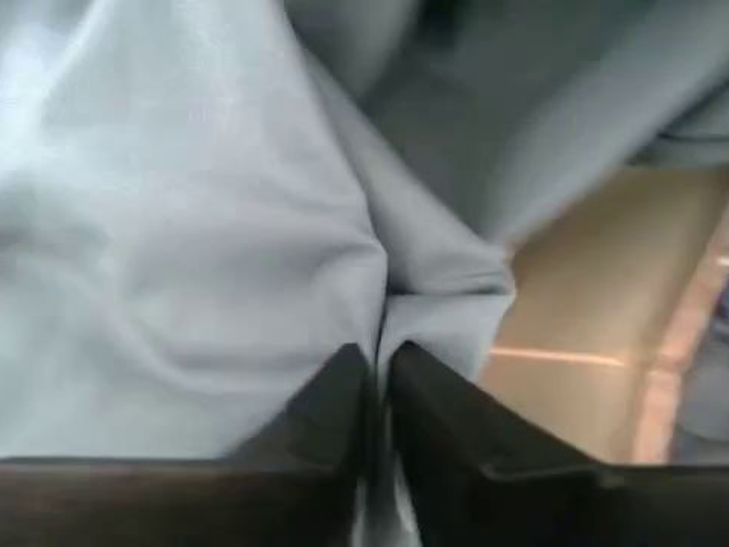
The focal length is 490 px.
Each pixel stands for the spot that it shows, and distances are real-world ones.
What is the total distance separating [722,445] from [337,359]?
0.41m

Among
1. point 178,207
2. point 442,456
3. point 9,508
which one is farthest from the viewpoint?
point 178,207

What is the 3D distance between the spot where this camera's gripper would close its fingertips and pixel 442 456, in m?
0.04

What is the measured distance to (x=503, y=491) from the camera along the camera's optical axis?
0.05 meters

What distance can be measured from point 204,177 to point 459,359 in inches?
2.76

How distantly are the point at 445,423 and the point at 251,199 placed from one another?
0.223ft

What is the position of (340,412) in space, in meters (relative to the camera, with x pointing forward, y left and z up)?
(0.070, 0.003, -0.020)

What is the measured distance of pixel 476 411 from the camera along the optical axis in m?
0.07

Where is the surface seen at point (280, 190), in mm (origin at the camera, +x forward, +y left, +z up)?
(112, 19, 19)

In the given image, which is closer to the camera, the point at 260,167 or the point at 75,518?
the point at 75,518

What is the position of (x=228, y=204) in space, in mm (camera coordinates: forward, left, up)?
(111, 31, 16)

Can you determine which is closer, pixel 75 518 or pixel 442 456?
pixel 75 518

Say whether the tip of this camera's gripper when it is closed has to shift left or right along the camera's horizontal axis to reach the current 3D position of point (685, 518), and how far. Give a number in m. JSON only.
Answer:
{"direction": "right", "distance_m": 0.019}

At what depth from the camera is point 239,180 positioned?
111mm

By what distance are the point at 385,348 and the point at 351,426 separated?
0.123 feet

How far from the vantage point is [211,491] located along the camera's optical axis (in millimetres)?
33

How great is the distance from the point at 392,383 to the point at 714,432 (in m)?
0.40

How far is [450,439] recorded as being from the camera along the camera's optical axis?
0.07 m

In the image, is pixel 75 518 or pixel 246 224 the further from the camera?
pixel 246 224

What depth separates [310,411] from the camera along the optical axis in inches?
2.78

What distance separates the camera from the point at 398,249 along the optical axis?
0.386 ft

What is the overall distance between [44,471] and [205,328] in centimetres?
8.2

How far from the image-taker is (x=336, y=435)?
6.4cm

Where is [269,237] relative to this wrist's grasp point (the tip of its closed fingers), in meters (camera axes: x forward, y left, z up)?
(0.003, 0.026, 0.028)

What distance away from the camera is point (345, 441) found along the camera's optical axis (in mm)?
63

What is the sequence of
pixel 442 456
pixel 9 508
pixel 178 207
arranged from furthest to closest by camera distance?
pixel 178 207
pixel 442 456
pixel 9 508
